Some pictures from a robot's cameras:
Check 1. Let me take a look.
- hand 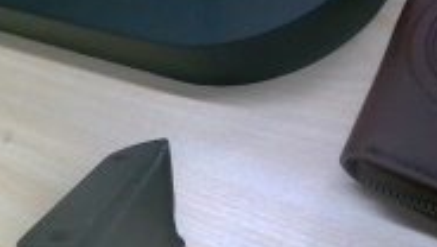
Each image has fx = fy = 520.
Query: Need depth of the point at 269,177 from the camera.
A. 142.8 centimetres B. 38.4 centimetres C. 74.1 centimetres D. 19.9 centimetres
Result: D. 19.9 centimetres
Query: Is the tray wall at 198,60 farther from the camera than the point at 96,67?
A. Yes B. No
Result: B. No
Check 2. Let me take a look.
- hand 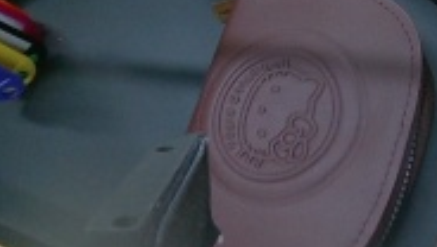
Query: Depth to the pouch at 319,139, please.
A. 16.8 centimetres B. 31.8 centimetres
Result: A. 16.8 centimetres
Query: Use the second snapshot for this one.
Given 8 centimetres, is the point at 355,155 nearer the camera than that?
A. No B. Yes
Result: A. No
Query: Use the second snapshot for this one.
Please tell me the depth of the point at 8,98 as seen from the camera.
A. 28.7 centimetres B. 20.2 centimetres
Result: A. 28.7 centimetres
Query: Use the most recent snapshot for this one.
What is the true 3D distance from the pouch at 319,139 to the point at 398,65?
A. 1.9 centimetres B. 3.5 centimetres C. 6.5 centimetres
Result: B. 3.5 centimetres
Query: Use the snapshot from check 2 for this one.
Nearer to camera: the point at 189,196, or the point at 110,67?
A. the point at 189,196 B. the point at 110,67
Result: A. the point at 189,196
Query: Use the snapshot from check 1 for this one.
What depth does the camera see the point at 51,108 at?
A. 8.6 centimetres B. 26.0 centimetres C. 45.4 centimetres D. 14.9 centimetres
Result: B. 26.0 centimetres
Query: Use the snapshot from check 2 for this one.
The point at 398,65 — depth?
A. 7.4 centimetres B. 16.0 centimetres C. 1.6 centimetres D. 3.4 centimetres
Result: B. 16.0 centimetres
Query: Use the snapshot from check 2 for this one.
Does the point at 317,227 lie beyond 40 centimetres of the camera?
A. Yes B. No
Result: B. No
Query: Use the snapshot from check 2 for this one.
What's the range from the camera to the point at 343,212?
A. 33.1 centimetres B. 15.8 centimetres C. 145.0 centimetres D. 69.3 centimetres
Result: B. 15.8 centimetres
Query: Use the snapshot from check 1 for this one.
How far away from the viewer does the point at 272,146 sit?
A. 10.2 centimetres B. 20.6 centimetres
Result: B. 20.6 centimetres
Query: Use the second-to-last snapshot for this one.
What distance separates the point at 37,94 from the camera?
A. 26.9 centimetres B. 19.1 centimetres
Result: A. 26.9 centimetres
